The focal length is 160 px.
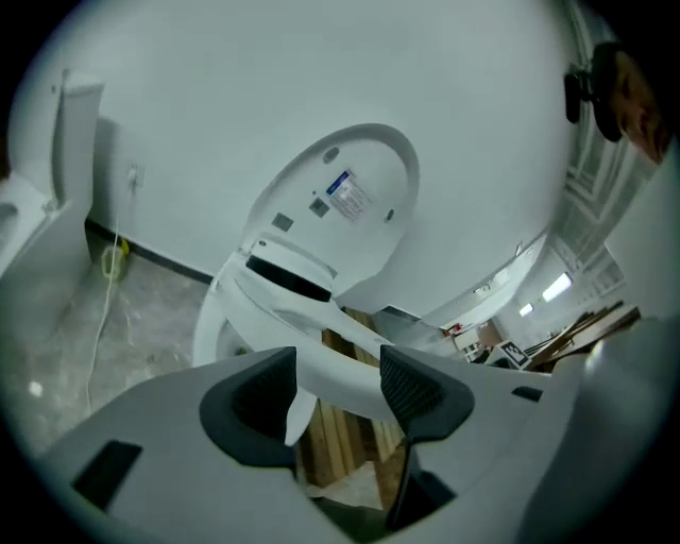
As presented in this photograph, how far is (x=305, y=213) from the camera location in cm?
43.9

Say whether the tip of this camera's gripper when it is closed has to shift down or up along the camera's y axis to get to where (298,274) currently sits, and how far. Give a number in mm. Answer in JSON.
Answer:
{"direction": "up", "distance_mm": 40}

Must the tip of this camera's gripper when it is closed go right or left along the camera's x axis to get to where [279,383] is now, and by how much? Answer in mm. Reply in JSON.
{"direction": "left", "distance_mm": 37}

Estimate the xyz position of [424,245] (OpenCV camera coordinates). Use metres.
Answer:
(0.478, -0.136, 0.827)

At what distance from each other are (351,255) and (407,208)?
0.254 m

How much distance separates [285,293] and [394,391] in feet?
1.406

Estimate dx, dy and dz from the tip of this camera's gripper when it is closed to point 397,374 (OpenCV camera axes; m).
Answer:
(0.022, 0.000, -0.039)

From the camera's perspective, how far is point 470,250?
0.951 m

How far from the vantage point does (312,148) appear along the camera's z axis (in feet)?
1.080

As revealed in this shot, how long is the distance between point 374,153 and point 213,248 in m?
0.695

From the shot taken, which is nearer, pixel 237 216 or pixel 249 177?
pixel 249 177

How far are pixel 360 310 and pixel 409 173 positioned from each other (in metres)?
1.060

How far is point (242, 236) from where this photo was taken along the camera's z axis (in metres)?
0.394

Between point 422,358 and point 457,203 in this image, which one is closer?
point 422,358

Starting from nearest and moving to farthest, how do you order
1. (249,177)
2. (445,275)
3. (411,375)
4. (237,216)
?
(411,375)
(249,177)
(237,216)
(445,275)

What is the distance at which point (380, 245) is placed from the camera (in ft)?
1.800

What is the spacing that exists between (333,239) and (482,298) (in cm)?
269.7

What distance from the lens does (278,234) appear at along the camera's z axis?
1.473 feet

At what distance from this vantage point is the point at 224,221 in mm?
499

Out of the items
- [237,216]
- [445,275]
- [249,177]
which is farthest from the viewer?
[445,275]

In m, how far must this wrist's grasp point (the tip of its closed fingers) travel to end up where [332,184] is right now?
0.422

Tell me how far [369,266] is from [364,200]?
0.738 ft

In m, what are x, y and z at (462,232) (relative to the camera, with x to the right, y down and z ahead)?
(0.729, -0.224, 0.794)

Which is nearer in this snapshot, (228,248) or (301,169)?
(301,169)

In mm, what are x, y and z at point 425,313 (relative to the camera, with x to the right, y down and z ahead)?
(1051, 531, 1769)

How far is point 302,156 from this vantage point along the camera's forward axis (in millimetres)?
339

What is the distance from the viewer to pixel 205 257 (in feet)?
1.953
